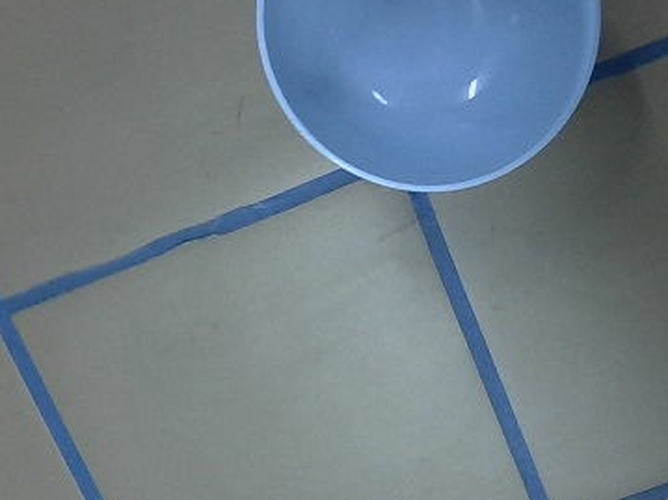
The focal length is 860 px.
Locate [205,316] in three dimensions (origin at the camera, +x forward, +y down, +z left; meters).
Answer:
(0.465, 0.035, 0.068)

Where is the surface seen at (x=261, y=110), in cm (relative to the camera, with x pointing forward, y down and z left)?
(44.2, -7.1, 3.7)

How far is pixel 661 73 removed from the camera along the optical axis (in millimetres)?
427

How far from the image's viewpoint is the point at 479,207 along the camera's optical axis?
0.446m

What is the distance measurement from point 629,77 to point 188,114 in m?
0.225

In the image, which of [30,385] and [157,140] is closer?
[157,140]

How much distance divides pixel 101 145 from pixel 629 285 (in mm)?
285

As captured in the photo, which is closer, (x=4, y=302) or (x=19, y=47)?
(x=19, y=47)

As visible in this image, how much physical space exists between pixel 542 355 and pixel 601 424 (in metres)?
0.053

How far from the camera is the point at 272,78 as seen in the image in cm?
38.1

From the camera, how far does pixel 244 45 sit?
0.435 metres

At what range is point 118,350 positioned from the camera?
47.2cm

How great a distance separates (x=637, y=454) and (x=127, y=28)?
353mm

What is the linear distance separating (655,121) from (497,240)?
0.334 ft

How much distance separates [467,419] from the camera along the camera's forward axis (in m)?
0.470

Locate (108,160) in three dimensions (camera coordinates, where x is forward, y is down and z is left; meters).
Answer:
(0.451, -0.046, 0.114)

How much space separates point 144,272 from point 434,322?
0.509 ft

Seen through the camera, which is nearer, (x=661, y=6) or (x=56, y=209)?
(x=661, y=6)

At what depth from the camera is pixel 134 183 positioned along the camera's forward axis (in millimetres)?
453

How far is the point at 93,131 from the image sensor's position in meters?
0.448

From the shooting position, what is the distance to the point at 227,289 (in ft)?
1.515
